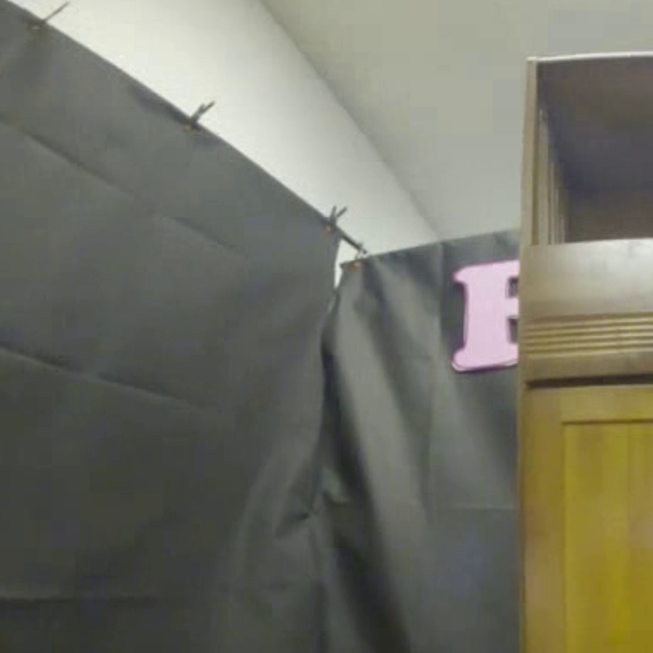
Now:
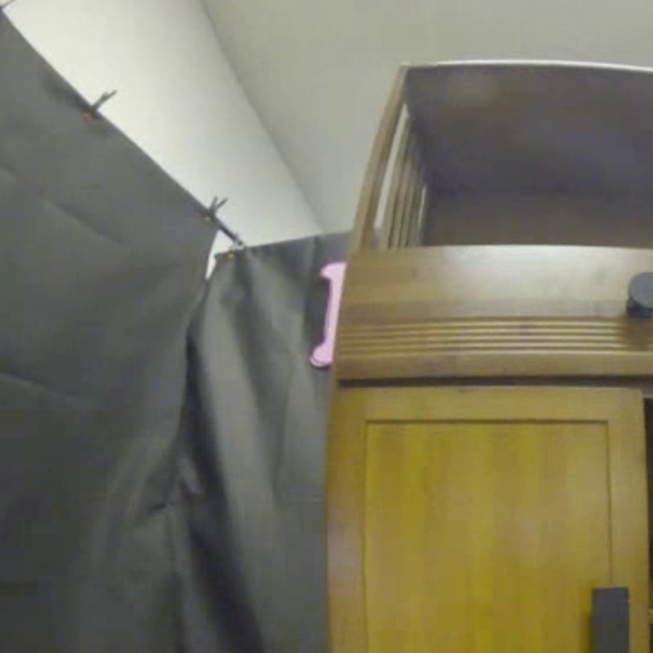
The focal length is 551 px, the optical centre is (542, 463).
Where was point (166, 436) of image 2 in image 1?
[306, 446]
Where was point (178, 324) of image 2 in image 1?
[311, 333]
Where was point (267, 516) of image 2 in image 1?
[418, 521]
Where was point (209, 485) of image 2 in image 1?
[355, 493]
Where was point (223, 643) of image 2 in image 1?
[371, 650]
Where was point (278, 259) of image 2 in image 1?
[407, 266]
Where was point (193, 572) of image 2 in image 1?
[340, 580]
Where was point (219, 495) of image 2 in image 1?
[366, 503]
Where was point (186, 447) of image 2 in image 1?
[329, 456]
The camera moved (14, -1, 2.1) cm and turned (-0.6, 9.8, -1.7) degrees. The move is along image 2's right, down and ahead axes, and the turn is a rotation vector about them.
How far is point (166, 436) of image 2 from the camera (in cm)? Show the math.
Same point in image 1: (306, 446)
Lens distortion: too large to triangulate
Estimated depth ≈ 113.6 cm
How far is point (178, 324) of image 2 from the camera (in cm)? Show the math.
Same point in image 1: (311, 333)
Lens distortion: too large to triangulate
Estimated depth ≈ 121.7 cm
